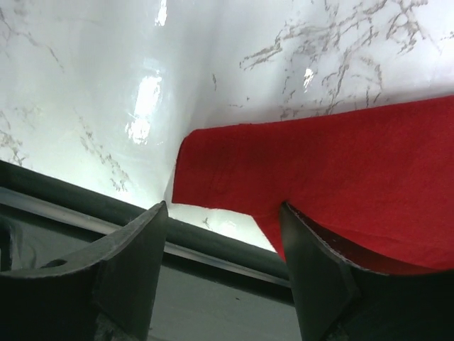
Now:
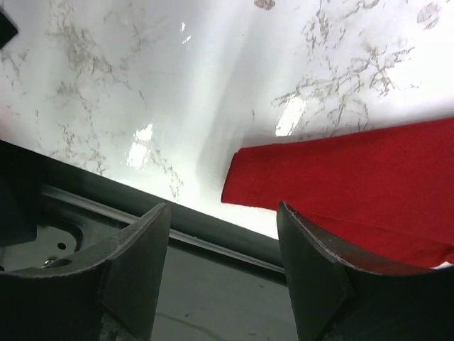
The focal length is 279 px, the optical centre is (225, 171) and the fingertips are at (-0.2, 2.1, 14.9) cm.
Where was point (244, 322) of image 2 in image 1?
[219, 336]
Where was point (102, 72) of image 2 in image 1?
out of view
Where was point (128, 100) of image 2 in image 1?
[37, 62]
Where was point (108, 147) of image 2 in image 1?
[22, 129]
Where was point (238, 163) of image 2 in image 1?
[190, 152]
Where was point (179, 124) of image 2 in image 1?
[114, 97]
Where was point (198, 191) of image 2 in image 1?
[147, 187]
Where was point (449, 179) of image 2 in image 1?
out of view
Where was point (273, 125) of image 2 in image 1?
[243, 97]
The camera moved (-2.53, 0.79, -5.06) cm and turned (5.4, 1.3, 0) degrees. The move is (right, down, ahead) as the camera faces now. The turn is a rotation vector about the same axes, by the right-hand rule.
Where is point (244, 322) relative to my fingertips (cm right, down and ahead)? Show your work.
Match in image 1: (219, 336)
Lens distortion: small
With the camera's turn undone = (219, 336) rotated by (-5.4, -1.3, 0) degrees = (212, 374)
Shift in y = 374 − 322 = 52 px
Pixels from centre = 374 − 171 = 203 px
Depth = (focal length × move down − pixels from centre × move ahead) ÷ shift = (279 × 0.79 − 203 × (-5.06)) ÷ 52 = (220.41 − (-1027.18)) ÷ 52 = 1247.59 ÷ 52 = 24.0 cm
Right of the camera = (x − centre x) × depth ÷ focal length = (244 − 225) × 24.0 ÷ 279 = 1.6 cm
Down from the camera = (y − centre y) × depth ÷ focal length = (322 − 171) × 24.0 ÷ 279 = 13.0 cm
Offset = (right, down, depth) − fingertips = (1.6, 13.0, 24.0) − (-0.2, 2.1, 14.9) = (1.8, 10.9, 9.1) cm
Would the fingertips close on that exact spot? no
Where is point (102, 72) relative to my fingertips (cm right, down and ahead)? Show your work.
Match in image 1: out of view, so can't triangulate
Estimated depth ≈ 16.9 cm
Right of the camera ≈ -7.6 cm
Down from the camera ≈ -6.1 cm
Offset = (right, down, depth) − fingertips = (-7.6, -6.1, 16.9) − (-0.2, 2.1, 14.9) = (-7.4, -8.2, 2.0) cm
Would the fingertips close on that exact spot? no
